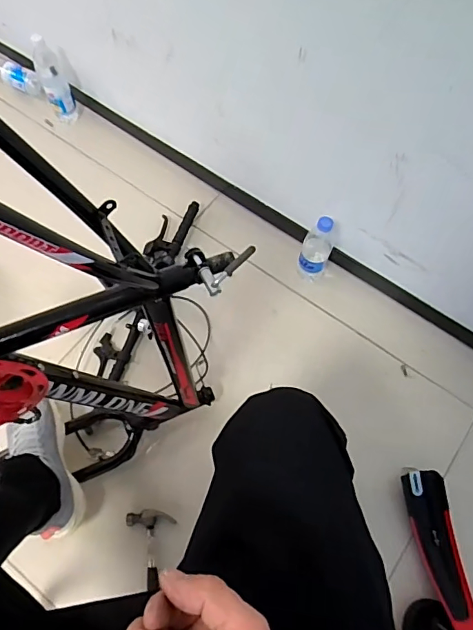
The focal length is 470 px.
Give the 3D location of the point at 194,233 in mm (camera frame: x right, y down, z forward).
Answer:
(-104, -203, 1162)

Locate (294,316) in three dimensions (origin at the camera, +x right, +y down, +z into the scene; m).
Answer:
(0.137, 0.004, 1.114)

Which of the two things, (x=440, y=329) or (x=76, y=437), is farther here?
(x=440, y=329)

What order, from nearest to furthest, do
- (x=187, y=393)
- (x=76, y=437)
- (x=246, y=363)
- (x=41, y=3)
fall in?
(x=187, y=393) < (x=76, y=437) < (x=246, y=363) < (x=41, y=3)

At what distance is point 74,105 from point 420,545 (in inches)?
53.02

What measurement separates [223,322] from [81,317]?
0.57 metres

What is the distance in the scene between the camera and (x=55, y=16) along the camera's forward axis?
1.16 meters

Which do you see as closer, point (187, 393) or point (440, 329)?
point (187, 393)

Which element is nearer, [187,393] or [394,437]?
[187,393]

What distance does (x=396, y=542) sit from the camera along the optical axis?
2.942 feet

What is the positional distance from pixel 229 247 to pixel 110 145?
1.601ft

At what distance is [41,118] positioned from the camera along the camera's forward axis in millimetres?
1324

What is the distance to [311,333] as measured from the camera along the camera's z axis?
1.10 metres

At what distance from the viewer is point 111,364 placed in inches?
41.04

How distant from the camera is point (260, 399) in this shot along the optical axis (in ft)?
1.71

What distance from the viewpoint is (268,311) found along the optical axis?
1110mm

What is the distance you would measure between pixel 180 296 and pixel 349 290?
40.5 cm

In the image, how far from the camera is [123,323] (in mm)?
1060

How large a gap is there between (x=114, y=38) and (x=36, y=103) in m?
0.45

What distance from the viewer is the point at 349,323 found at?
1.13 m

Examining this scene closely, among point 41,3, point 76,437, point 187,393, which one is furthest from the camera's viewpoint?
point 41,3

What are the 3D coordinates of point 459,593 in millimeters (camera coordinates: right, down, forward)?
(400, 499, 838)

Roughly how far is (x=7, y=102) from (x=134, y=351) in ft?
2.88
